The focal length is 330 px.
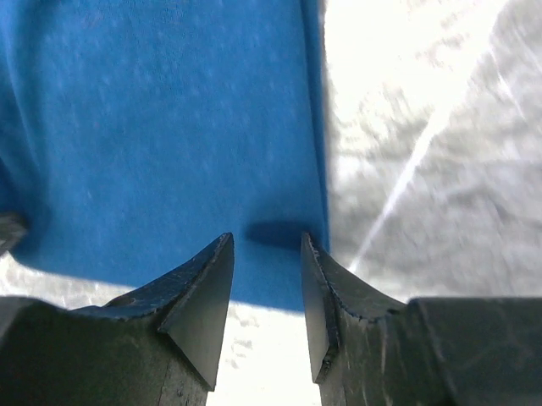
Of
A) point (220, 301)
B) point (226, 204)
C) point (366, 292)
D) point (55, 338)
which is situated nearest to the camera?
point (55, 338)

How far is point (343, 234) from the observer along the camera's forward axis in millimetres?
150

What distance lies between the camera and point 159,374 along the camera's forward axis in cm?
6.4

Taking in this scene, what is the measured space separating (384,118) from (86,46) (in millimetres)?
139

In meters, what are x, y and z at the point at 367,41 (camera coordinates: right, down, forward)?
(0.032, -0.057, 0.118)

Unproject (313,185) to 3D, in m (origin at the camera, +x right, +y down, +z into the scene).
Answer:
(0.015, -0.007, 0.142)

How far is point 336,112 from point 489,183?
0.204 feet

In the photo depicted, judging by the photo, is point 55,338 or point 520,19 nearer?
point 55,338

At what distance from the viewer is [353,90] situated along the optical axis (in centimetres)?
12.6

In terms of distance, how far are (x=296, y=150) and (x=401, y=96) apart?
1.74 inches

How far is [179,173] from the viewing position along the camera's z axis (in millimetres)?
161

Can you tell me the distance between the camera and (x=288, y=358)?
0.634 feet

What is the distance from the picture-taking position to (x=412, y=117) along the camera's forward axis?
0.401 ft

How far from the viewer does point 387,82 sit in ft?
0.397

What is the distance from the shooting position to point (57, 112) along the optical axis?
17.6cm

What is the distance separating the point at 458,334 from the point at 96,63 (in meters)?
0.180

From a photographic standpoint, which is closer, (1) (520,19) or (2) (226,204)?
(1) (520,19)

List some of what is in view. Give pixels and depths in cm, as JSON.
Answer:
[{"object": "blue cloth", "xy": [160, 126], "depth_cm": 15.7}]
